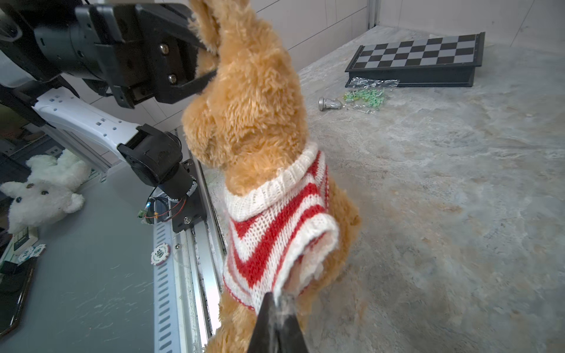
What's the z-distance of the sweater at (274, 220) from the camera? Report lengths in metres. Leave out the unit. 0.120
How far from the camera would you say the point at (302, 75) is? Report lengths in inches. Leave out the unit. 24.5
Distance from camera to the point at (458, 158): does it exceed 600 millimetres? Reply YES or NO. NO
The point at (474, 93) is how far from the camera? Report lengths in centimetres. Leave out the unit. 38.0
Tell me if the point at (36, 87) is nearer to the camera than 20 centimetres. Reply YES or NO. NO
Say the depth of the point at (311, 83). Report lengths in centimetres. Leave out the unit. 57.7
